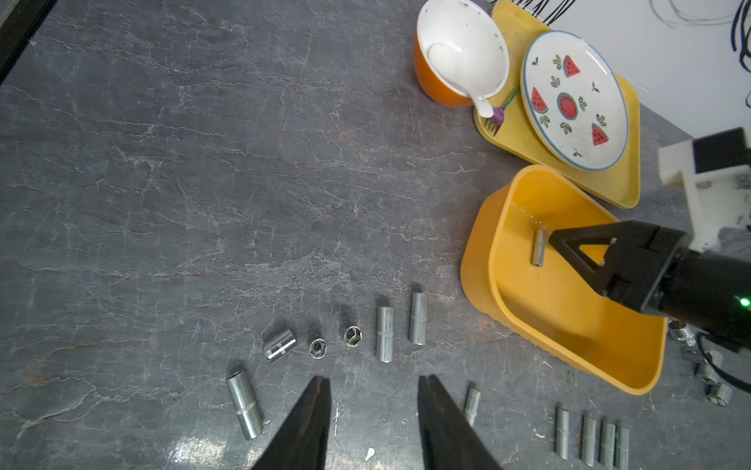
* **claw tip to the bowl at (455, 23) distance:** 37.1 centimeters
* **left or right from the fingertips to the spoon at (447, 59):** Right
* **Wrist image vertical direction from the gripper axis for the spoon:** Up
